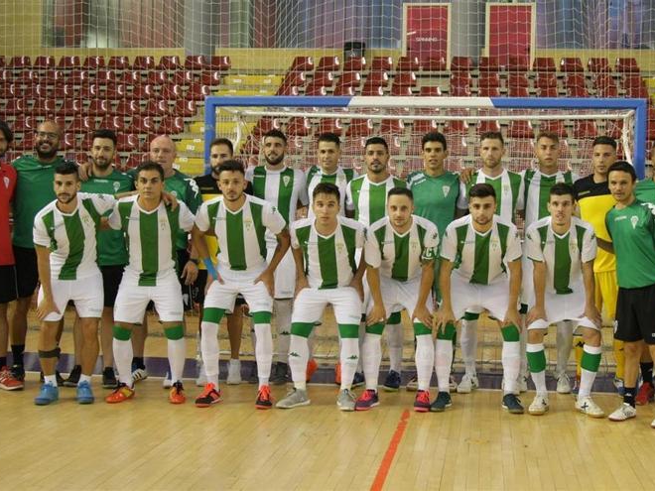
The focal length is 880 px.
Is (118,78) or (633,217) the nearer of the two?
(633,217)

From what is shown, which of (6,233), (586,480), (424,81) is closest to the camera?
(586,480)

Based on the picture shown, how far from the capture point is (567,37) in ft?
56.8

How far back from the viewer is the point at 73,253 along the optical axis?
6369 millimetres

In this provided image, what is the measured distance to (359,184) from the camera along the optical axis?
22.5 ft

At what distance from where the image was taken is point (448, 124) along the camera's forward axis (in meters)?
12.5

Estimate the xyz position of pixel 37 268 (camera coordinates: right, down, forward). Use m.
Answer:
(-2.25, 0.18, 6.89)

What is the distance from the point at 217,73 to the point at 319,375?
392 inches

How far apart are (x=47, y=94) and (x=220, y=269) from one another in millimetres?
11331

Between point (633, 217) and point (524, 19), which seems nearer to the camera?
point (633, 217)

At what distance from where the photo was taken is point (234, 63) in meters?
17.3

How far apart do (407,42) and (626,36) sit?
14.0 ft

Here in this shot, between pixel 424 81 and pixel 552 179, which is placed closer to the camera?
pixel 552 179

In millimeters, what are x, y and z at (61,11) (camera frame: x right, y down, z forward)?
(-5697, -5011, 18947)

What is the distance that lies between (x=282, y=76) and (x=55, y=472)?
12984 millimetres

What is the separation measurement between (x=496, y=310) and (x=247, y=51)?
1225cm

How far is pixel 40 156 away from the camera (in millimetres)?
6864

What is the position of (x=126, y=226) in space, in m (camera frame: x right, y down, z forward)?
(-1.46, -0.14, 6.44)

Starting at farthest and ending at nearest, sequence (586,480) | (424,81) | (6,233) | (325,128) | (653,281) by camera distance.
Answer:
(424,81) > (325,128) > (6,233) > (653,281) > (586,480)

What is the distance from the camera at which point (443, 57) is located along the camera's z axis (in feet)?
55.5

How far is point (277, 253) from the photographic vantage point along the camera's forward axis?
6478 mm

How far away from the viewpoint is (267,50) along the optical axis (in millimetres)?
17349

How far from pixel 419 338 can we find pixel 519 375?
1029 mm
